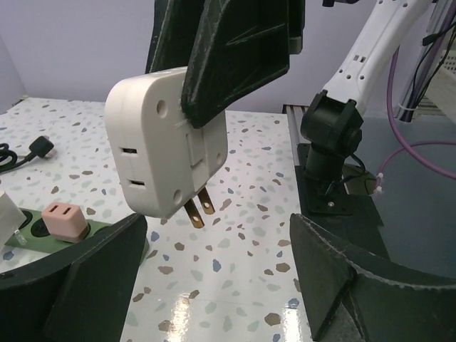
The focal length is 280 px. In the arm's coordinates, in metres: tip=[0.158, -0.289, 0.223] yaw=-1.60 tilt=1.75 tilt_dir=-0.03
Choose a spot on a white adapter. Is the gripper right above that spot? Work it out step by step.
White adapter: at (167, 159)
Going straight down, the gripper lands at: (217, 219)
Error right in the image ≈ -0.017 m
Error up in the image ≈ -0.018 m (as if seen from straight overhead; perspective puts the point's pixel above the landing spot)
Image right, in the arm's axes = (cos(yaw), sin(yaw)) = (cos(-1.60), sin(-1.60)) = (-0.029, -1.000)
Image up, in the arm's axes = (-sin(yaw), cos(yaw)) = (1.000, -0.029)
Move = error right × image right + error up × image up = -0.017 × (-0.029, -1.000) + (-0.018) × (1.000, -0.029) = (-0.018, 0.018) m
Target = tip + move = (0.158, -0.289) + (-0.018, 0.018) = (0.140, -0.271) m
Length of the move = √((-0.018)² + 0.018²) = 0.025 m
Lined up (within 0.02 m)? 0.025 ≥ 0.02, so no
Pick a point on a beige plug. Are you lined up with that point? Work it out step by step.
Beige plug: at (64, 219)
Going straight down, the gripper lands at: (217, 219)
Error right in the image ≈ -0.189 m
Error up in the image ≈ 0.123 m
Image right, in the arm's axes = (cos(yaw), sin(yaw)) = (cos(-1.60), sin(-1.60)) = (-0.029, -1.000)
Image up, in the arm's axes = (-sin(yaw), cos(yaw)) = (1.000, -0.029)
Move = error right × image right + error up × image up = -0.189 × (-0.029, -1.000) + 0.123 × (1.000, -0.029) = (0.128, 0.185) m
Target = tip + move = (0.158, -0.289) + (0.128, 0.185) = (0.286, -0.104) m
Length of the move = √(0.128² + 0.185²) = 0.225 m
Lined up (within 0.02 m)? 0.225 ≥ 0.02, so no
